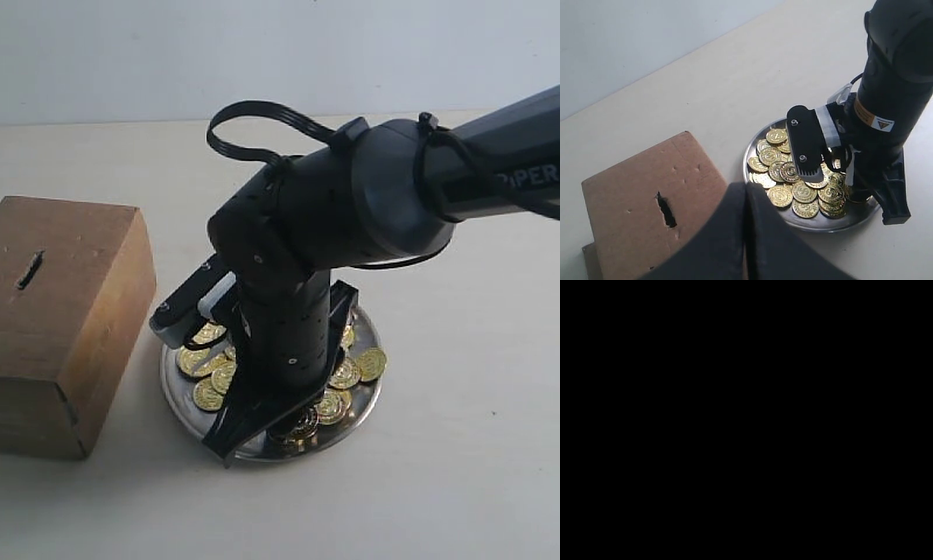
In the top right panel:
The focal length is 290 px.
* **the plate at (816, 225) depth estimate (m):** 0.361
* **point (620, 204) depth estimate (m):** 0.293
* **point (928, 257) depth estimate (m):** 0.325
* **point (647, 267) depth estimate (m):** 0.246
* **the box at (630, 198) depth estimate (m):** 0.297
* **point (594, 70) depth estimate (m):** 0.574
